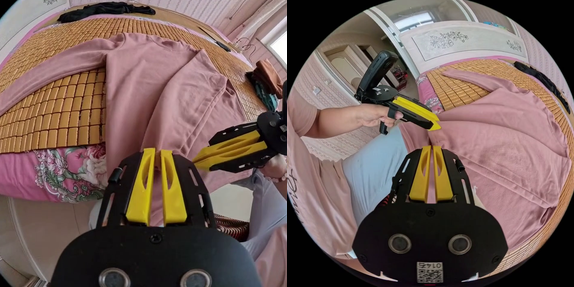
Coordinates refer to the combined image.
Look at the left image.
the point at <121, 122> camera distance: 23.7cm
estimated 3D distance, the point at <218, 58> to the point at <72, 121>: 87.9cm
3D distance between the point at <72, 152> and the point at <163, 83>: 29.1cm
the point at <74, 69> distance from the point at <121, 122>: 23.0cm
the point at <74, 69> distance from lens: 26.2cm
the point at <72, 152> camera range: 22.2cm
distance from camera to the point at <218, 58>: 53.0cm
